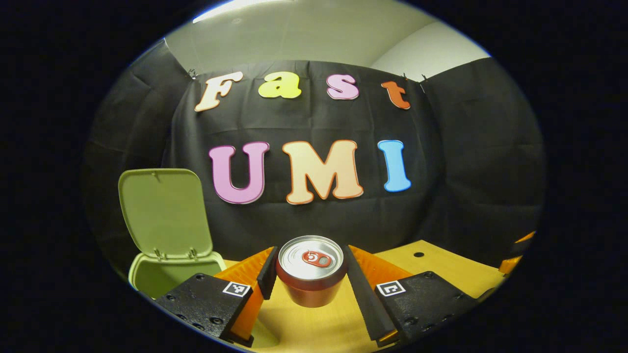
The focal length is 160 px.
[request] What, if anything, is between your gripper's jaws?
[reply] A red drink can
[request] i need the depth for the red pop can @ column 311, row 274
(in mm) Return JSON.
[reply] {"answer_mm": 98}
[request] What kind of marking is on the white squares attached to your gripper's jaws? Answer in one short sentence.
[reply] The white squares carry black, blocky marker patterns.
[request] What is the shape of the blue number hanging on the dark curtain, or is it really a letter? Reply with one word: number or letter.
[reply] Letter
